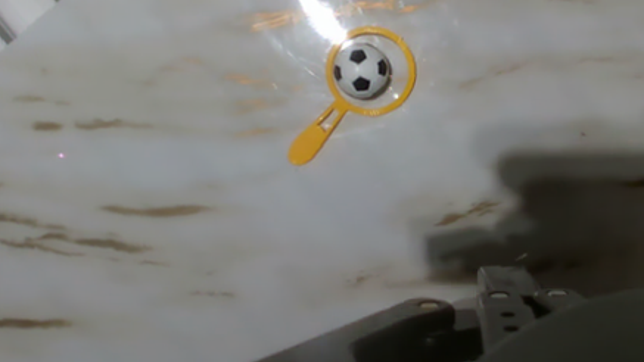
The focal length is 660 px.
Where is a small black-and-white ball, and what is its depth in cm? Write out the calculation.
Position in the image: (361, 64)
Edge pixels: (337, 59), (388, 84)
Span in pixels = √((388 − 337)² + (84 − 59)²) = 57 px
True span ≈ 3.6 cm
Depth = focal length × true span / span in pixels = 660 × 3.6 / 57 = 41.7 cm
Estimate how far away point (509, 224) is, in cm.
45.4
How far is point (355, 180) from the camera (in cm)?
45.2
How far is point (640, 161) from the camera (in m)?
0.45
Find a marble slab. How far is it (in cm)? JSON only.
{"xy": [610, 150], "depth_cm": 45.0}
